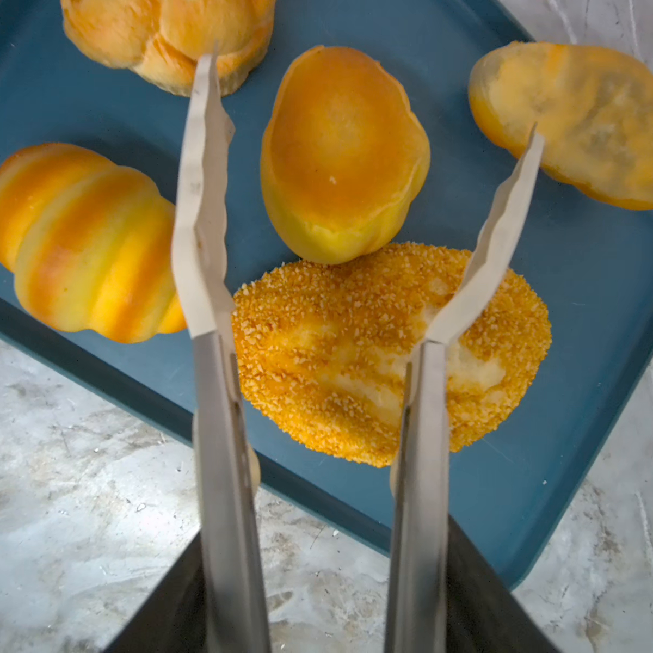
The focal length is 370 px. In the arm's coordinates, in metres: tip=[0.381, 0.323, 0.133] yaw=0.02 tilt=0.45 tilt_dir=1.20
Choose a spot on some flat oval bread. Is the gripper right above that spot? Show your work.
Flat oval bread: at (590, 124)
Spot straight below the gripper: (296, 434)
Offset right in the image ≈ 0.147 m
Offset up in the image ≈ 0.138 m
Image right, in the arm's axes = (cos(yaw), sin(yaw)) = (cos(0.02), sin(0.02)) = (1.000, 0.020)
Image up, in the arm's axes = (-sin(yaw), cos(yaw)) = (-0.020, 1.000)
Move = offset right × image right + offset up × image up = 0.147 × (1.000, 0.020) + 0.138 × (-0.020, 1.000) = (0.144, 0.141) m
New position = tip + move = (0.381, 0.323) + (0.144, 0.141) = (0.525, 0.464) m
Length of the move = √(0.144² + 0.141²) = 0.202 m
Lined up (within 0.02 m)? 0.202 ≥ 0.02, so no
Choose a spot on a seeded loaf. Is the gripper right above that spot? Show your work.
Seeded loaf: at (380, 350)
Spot straight below the gripper: (296, 434)
Offset right in the image ≈ 0.031 m
Offset up in the image ≈ 0.037 m
Image right, in the arm's axes = (cos(yaw), sin(yaw)) = (cos(0.02), sin(0.02)) = (1.000, 0.020)
Image up, in the arm's axes = (-sin(yaw), cos(yaw)) = (-0.020, 1.000)
Move = offset right × image right + offset up × image up = 0.031 × (1.000, 0.020) + 0.037 × (-0.020, 1.000) = (0.030, 0.038) m
New position = tip + move = (0.381, 0.323) + (0.030, 0.038) = (0.411, 0.361) m
Length of the move = √(0.030² + 0.038²) = 0.048 m
Lined up (within 0.02 m)? 0.048 ≥ 0.02, so no
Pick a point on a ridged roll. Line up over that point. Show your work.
Ridged roll: at (81, 242)
Spot straight below the gripper: (296, 434)
Offset right in the image ≈ -0.078 m
Offset up in the image ≈ 0.075 m
Image right, in the arm's axes = (cos(yaw), sin(yaw)) = (cos(0.02), sin(0.02)) = (1.000, 0.020)
Image up, in the arm's axes = (-sin(yaw), cos(yaw)) = (-0.020, 1.000)
Move = offset right × image right + offset up × image up = -0.078 × (1.000, 0.020) + 0.075 × (-0.020, 1.000) = (-0.080, 0.073) m
New position = tip + move = (0.381, 0.323) + (-0.080, 0.073) = (0.301, 0.396) m
Length of the move = √((-0.080)² + 0.073²) = 0.108 m
Lined up before the move (within 0.02 m)? 0.108 ≥ 0.02, so no
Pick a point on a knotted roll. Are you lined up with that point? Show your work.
Knotted roll: at (165, 34)
Spot straight below the gripper: (296, 434)
Offset right in the image ≈ -0.050 m
Offset up in the image ≈ 0.150 m
Image right, in the arm's axes = (cos(yaw), sin(yaw)) = (cos(0.02), sin(0.02)) = (1.000, 0.020)
Image up, in the arm's axes = (-sin(yaw), cos(yaw)) = (-0.020, 1.000)
Move = offset right × image right + offset up × image up = -0.050 × (1.000, 0.020) + 0.150 × (-0.020, 1.000) = (-0.053, 0.149) m
New position = tip + move = (0.381, 0.323) + (-0.053, 0.149) = (0.328, 0.472) m
Length of the move = √((-0.053)² + 0.149²) = 0.158 m
Lined up (within 0.02 m)? 0.158 ≥ 0.02, so no
